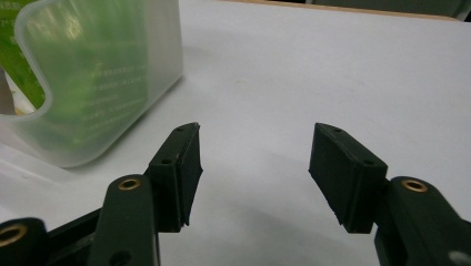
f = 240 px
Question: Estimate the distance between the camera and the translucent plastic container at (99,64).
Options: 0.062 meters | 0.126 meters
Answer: 0.126 meters

